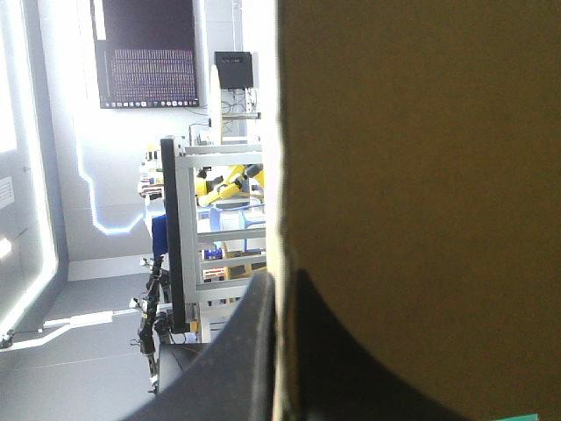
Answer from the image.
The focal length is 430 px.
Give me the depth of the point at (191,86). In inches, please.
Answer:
Roughly 202.1 inches
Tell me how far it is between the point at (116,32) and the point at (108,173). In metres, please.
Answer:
Roughly 1.584 metres
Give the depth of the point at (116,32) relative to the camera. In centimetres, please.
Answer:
Roughly 483.6 centimetres
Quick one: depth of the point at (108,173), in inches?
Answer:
Roughly 200.0 inches
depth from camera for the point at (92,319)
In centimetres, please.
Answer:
Roughly 361.9 centimetres
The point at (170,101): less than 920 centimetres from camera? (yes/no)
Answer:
Yes
